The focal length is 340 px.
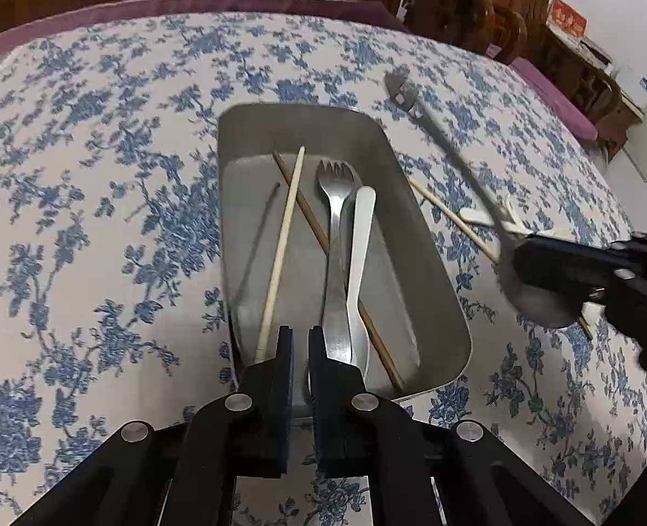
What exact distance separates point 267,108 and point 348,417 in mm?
219

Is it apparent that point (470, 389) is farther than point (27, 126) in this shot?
No

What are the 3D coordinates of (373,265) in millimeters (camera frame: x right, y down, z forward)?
(36, 2, 239)

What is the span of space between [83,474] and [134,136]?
11.35 inches

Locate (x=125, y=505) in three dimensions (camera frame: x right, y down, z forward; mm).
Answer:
(-36, 46, 42)

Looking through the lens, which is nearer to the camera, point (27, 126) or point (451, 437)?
point (451, 437)

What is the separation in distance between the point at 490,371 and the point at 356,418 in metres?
0.186

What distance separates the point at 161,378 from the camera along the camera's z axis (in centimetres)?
16.8

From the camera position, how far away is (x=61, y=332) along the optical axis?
0.161 m

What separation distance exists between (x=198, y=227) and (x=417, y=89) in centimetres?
35.4

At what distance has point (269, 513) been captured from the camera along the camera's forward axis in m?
0.144

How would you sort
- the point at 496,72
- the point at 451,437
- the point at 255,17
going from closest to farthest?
1. the point at 451,437
2. the point at 255,17
3. the point at 496,72

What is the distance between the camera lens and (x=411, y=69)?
1.436 feet

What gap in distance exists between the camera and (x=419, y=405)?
0.638 feet

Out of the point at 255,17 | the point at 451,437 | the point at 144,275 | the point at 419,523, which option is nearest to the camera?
the point at 419,523

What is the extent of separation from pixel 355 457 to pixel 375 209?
214mm

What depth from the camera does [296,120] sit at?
0.802 ft

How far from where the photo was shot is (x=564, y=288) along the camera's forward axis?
0.358 feet

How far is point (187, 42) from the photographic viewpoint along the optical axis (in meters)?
0.359

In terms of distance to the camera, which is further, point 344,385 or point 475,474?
point 344,385

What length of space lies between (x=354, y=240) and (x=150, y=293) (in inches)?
5.45

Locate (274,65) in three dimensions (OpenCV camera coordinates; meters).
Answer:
(-0.057, -0.243, 0.359)

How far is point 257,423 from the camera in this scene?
77 mm
